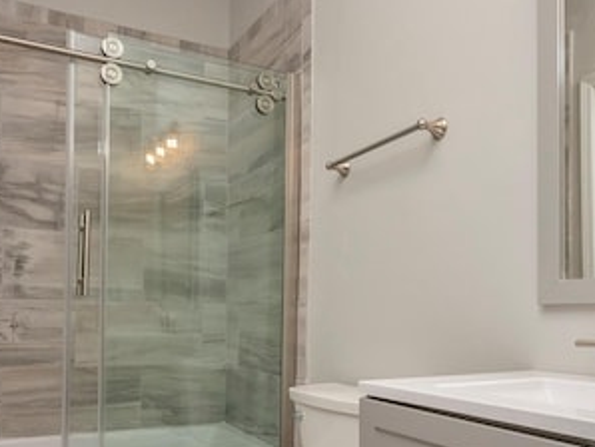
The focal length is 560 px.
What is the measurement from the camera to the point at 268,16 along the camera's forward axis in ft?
8.82

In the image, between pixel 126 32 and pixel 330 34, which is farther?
pixel 126 32

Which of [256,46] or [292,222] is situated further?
[256,46]

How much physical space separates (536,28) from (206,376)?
1.54 m

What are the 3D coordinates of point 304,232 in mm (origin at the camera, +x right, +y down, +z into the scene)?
(21, 50, 2232)

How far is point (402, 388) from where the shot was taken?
958mm

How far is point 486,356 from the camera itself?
1402 mm

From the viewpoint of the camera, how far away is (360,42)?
2030 mm

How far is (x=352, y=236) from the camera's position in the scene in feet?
6.42

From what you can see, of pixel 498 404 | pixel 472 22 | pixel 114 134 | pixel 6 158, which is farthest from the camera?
pixel 6 158

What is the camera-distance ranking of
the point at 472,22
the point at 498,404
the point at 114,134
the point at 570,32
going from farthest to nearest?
the point at 114,134 → the point at 472,22 → the point at 570,32 → the point at 498,404

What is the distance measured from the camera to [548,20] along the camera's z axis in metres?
1.38

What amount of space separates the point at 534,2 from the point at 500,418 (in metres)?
1.05

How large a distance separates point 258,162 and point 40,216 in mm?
1054

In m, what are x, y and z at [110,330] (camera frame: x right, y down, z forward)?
(-0.66, 0.38, 1.89)

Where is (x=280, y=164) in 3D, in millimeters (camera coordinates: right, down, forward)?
(-76, -220, 2317)

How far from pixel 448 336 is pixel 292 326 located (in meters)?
0.82

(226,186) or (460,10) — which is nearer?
(460,10)

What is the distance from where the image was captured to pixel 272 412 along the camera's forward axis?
2.12m

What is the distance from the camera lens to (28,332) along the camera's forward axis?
2407 mm

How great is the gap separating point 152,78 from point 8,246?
103 cm

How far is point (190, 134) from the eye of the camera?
2.20 metres

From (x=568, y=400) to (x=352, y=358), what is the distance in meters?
0.92
